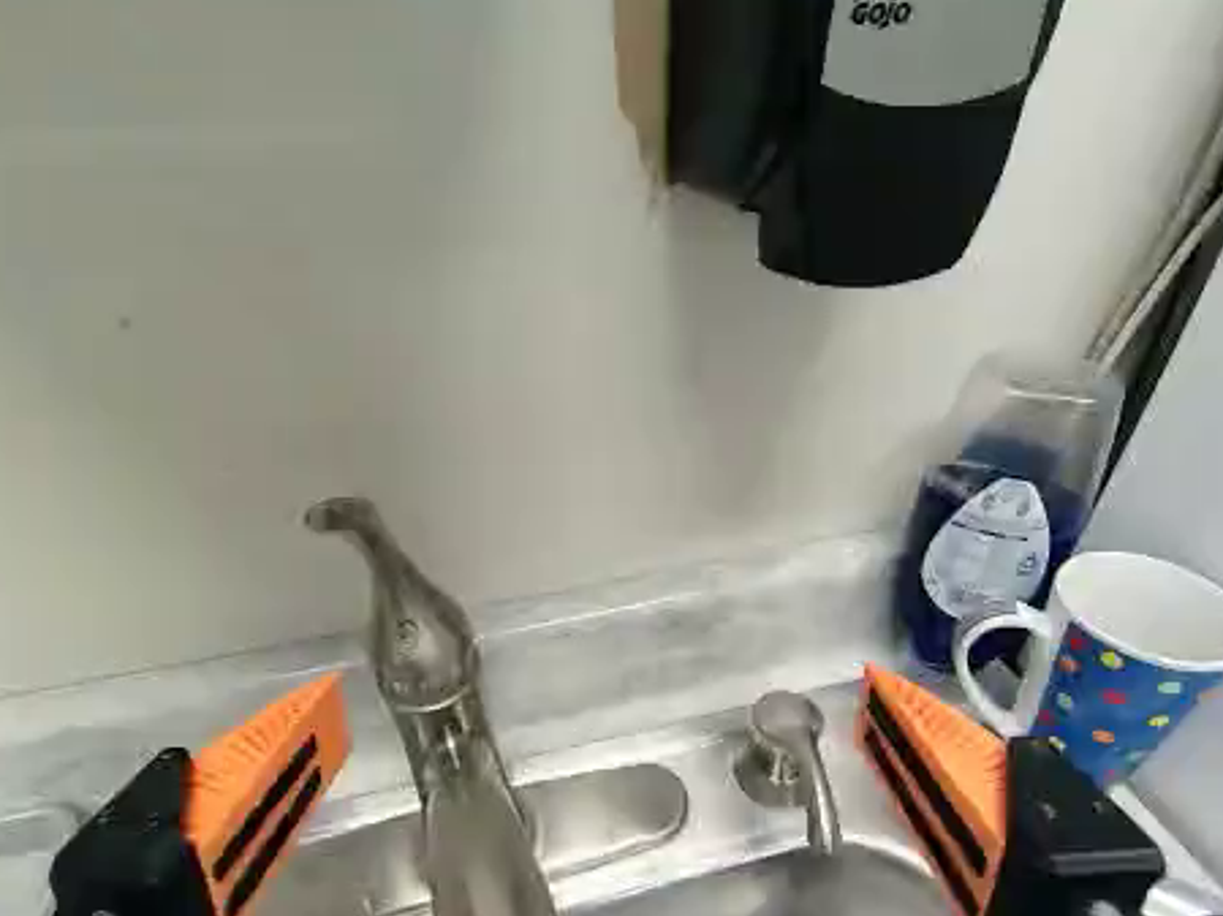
line length the soap bottle at (1015,474) to the blue dotted cup at (1134,637):
10.2 cm.
the soap bottle tip-to-tip length:
20.6 cm.
distance camera to the blue dotted cup:
33.3 cm.
